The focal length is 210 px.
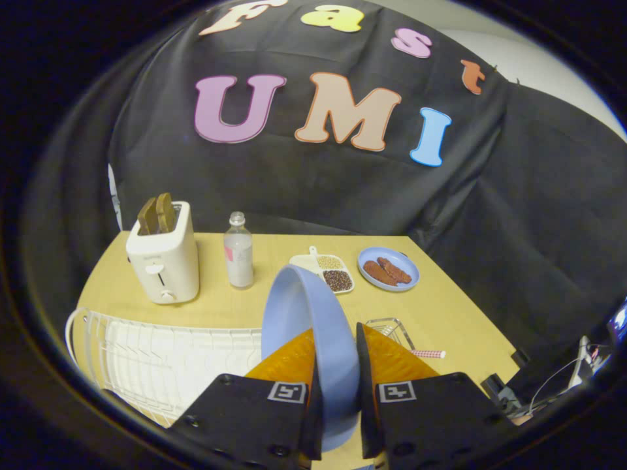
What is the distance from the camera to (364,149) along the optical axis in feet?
2.421

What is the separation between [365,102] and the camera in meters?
0.623

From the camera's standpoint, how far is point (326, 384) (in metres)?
0.072

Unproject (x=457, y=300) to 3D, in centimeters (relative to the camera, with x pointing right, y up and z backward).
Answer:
(43.9, -23.3, -52.3)

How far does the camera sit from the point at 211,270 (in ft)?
1.707

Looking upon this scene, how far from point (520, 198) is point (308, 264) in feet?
3.373

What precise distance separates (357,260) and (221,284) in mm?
408

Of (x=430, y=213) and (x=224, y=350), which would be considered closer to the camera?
(x=224, y=350)

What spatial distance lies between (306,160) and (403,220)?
51.3 cm

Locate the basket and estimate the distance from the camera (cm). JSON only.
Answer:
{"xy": [394, 329], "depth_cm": 41.2}

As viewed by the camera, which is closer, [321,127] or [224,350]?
[224,350]

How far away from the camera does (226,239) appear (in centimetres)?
42.3

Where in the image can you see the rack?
[151, 358]

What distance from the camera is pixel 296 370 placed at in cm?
8.2

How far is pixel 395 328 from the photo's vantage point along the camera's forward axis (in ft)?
1.388

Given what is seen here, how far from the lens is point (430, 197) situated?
2.778ft

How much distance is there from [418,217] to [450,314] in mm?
601

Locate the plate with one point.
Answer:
(308, 327)

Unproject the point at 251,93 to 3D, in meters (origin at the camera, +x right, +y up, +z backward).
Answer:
(-0.236, 0.547, -0.550)

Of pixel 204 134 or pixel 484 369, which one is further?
pixel 204 134
